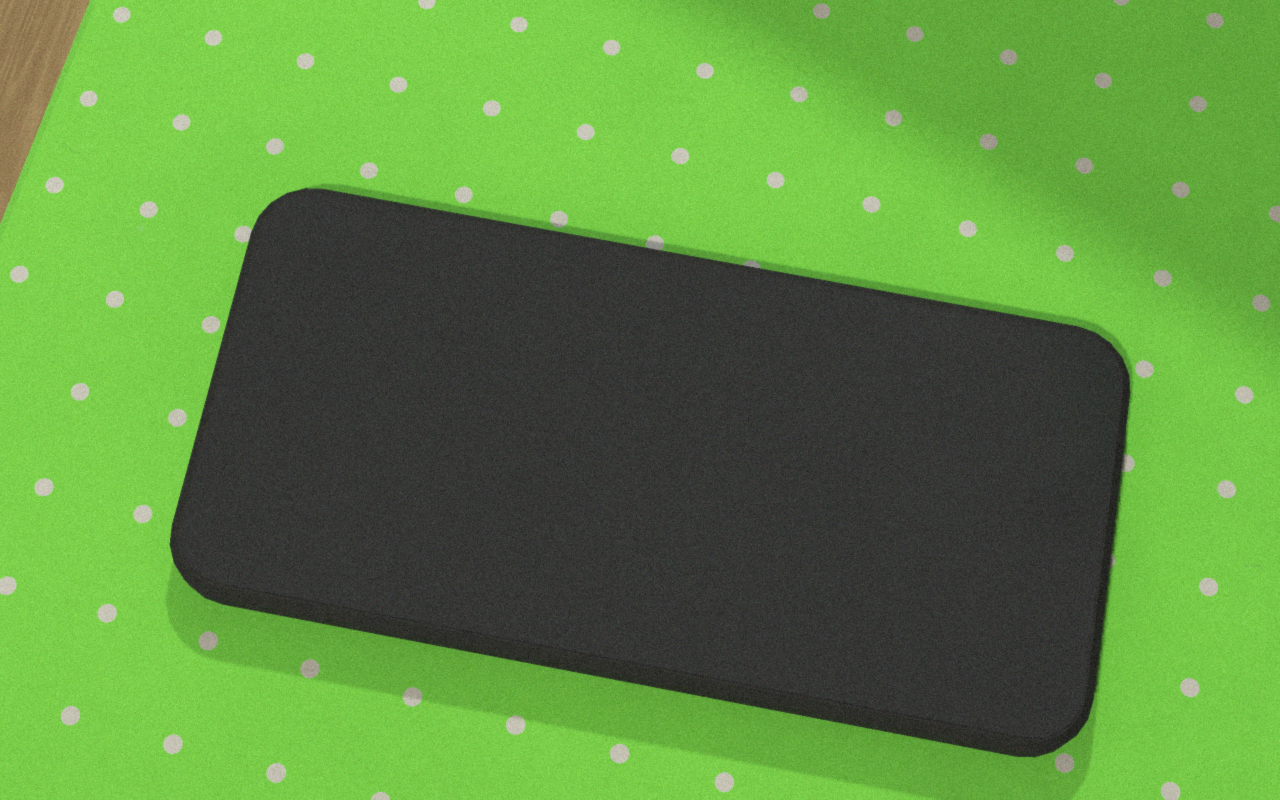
Measured end to end, the phone is approximately 14.3 centimeters.
The width of the phone is 7.0 centimeters.
